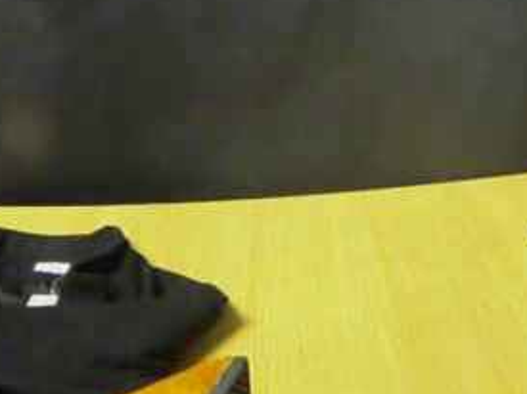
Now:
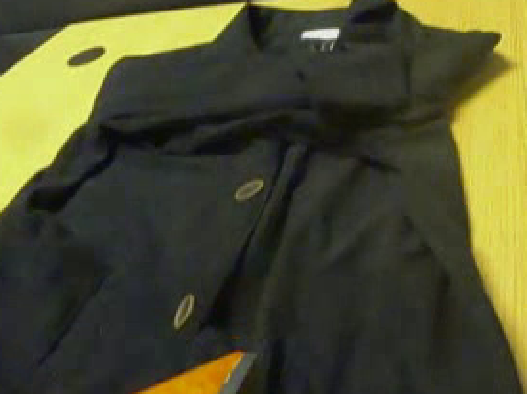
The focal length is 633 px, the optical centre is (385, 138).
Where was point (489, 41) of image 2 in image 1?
[221, 298]
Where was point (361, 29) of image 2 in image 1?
[88, 279]
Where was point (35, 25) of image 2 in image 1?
out of view
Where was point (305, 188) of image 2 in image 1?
out of view
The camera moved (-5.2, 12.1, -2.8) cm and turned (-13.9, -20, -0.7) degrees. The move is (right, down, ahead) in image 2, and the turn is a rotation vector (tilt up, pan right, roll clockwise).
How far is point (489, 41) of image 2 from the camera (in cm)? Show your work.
Match in image 1: (221, 298)
Lens distortion: too large to triangulate
Estimated depth: about 51.8 cm
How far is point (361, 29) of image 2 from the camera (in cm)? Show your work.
Match in image 1: (88, 279)
Lens distortion: too large to triangulate
Estimated depth: about 57.9 cm
